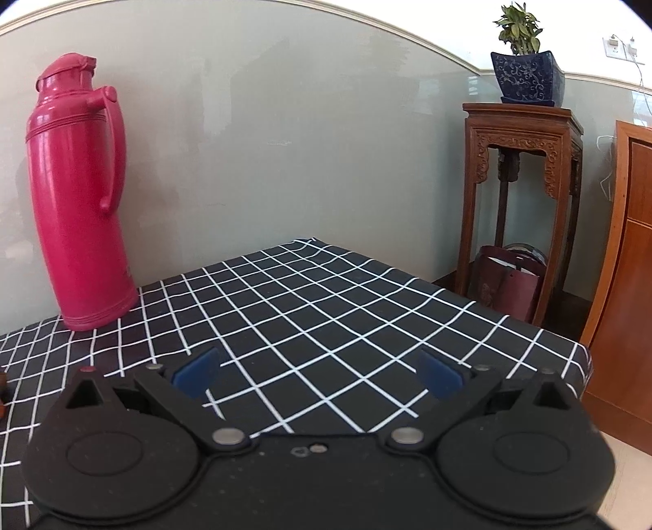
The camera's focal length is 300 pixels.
Q1. At what distance from the camera does point column 529, row 335 appear? [centimetres] No need to be exact. Tell me briefly.
A1. Looks like 26 cm.

Q2. Is point column 201, row 506 nearer to the camera than point column 536, row 121, or the other way round? Tell me briefly.
A2. Should be point column 201, row 506.

Q3. Is point column 217, row 208 or is point column 507, row 161 the farther one from the camera? Tell me briefly.
A3. Point column 507, row 161 is farther.

Q4. Tell me how far into the scene point column 200, row 277 sits, measured from the camera. [centimetres] No need to be exact. Tell me briefly.
A4. Its depth is about 47 cm.

